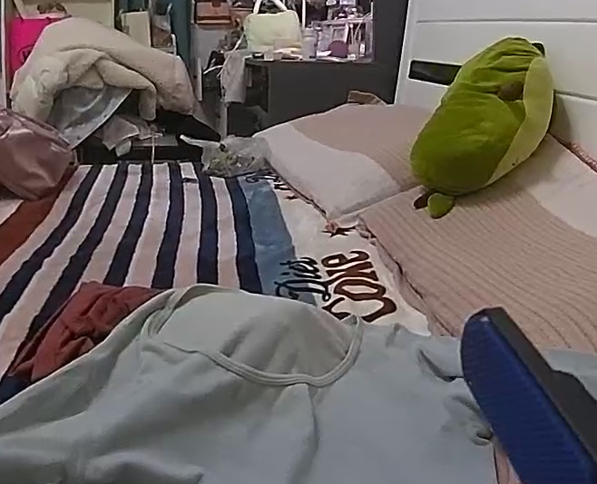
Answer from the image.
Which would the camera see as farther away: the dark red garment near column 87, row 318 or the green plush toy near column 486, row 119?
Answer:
The green plush toy
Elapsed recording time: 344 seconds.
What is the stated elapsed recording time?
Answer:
344 seconds
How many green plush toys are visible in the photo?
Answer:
There is one green plush toy visible.
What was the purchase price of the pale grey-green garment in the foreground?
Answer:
The price of the garment cannot be determined from the photo.
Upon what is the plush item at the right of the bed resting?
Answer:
On a pink ribbed pillow
